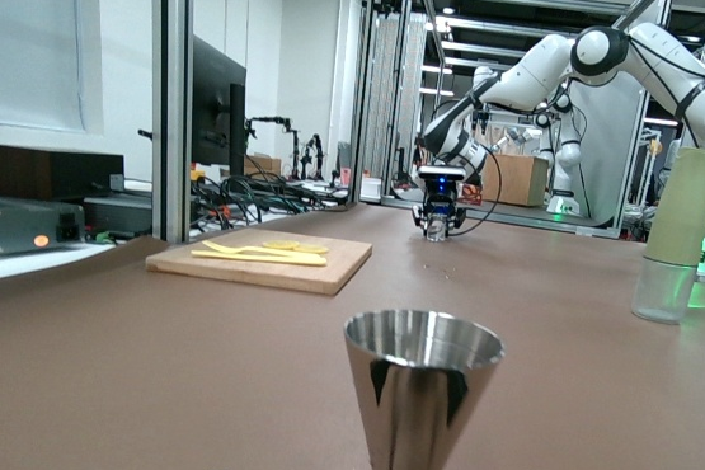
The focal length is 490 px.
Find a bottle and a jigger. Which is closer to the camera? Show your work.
Bottle: pixel (673, 250), depth ≈ 65.9 cm
Jigger: pixel (419, 422), depth ≈ 13.0 cm
Compare the depths: 13.0 < 65.9
Closer to the camera: jigger
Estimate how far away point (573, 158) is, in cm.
295.7
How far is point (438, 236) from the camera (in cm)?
120.5
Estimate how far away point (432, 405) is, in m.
0.128
